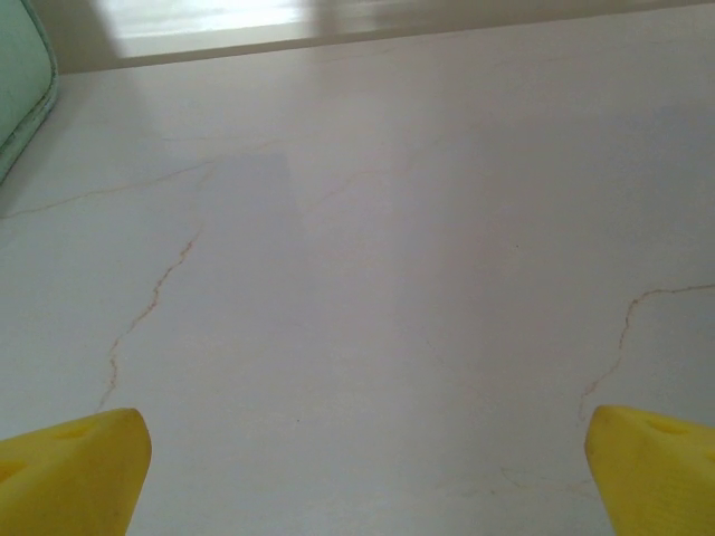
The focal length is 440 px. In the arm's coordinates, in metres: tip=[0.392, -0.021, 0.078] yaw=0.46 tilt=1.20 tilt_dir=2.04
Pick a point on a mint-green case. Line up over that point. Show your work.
Mint-green case: at (28, 66)
Spot straight below the gripper: (373, 511)
Offset right in the picture ≈ -0.227 m
Offset up in the picture ≈ 0.267 m
Picture right, in the arm's axes = (cos(yaw), sin(yaw)) = (cos(0.46), sin(0.46)) = (0.896, 0.444)
Picture up, in the arm's axes = (-sin(yaw), cos(yaw)) = (-0.444, 0.896)
Move = offset right × picture right + offset up × picture up = -0.227 × (0.896, 0.444) + 0.267 × (-0.444, 0.896) = (-0.322, 0.138) m
Target = tip + move = (0.392, -0.021) + (-0.322, 0.138) = (0.070, 0.117) m
Length of the move = √((-0.322)² + 0.138²) = 0.350 m
Already lined up (within 0.02 m)? 0.350 ≥ 0.02, so no
